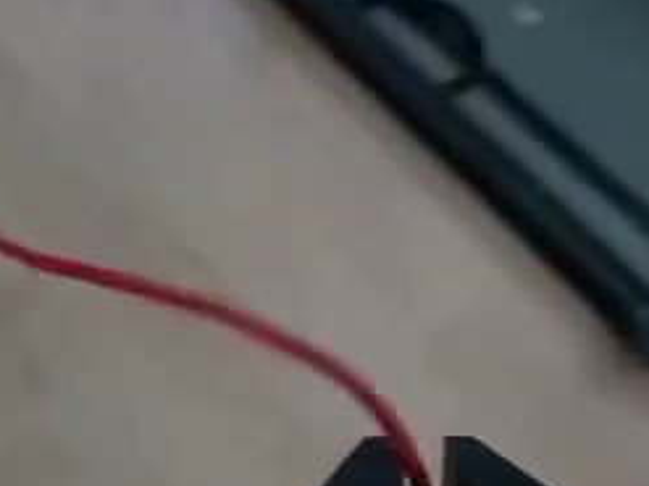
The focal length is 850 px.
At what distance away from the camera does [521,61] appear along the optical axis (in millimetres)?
1734

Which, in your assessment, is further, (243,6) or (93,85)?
(243,6)

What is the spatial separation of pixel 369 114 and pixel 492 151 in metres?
0.061

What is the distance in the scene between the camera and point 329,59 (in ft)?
1.407

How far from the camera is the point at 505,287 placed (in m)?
0.376

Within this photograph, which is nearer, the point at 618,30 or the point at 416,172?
the point at 416,172

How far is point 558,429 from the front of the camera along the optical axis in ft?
1.120

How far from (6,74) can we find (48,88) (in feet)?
0.059

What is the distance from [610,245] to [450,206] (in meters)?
0.074

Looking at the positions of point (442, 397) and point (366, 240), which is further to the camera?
point (366, 240)

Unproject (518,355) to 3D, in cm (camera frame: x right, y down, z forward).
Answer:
(8.2, 4.8, 35.7)

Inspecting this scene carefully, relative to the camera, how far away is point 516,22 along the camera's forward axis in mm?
1799

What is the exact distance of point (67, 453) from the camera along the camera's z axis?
0.286m

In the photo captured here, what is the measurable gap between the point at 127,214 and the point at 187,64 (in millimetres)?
90

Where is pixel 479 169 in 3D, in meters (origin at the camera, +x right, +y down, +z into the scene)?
(0.071, -0.033, 0.394)

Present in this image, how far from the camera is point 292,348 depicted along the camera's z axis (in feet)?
1.084

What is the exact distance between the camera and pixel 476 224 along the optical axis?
1.287ft

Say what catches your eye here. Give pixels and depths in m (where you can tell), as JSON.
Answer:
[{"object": "slack wave", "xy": [53, 264], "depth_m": 0.326}, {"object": "cord", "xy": [411, 458]}]
